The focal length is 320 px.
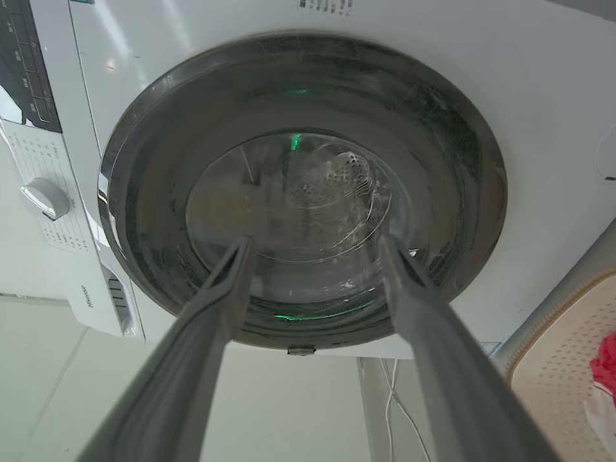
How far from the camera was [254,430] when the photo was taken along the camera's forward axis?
116.7 cm

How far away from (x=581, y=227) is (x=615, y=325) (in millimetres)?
146

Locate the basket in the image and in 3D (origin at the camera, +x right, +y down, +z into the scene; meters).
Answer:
(558, 360), at (0.377, 0.195, 0.461)

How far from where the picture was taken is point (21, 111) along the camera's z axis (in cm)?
35.9

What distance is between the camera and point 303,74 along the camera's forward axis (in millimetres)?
275

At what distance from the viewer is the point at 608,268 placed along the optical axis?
339 mm

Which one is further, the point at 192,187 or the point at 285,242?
the point at 285,242

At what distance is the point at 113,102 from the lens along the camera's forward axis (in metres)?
0.34

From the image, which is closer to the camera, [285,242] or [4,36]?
[4,36]

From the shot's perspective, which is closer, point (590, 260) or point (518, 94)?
point (518, 94)

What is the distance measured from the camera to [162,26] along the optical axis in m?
0.29

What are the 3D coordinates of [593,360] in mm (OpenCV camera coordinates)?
(427, 195, 454)

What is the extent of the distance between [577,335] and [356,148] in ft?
1.36

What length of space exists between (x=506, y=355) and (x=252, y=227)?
0.59 m

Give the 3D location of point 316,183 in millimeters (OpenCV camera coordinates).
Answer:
(11, -68, 446)

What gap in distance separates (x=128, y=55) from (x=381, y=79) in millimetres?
248

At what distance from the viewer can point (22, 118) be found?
364mm

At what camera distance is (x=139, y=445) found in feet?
0.18
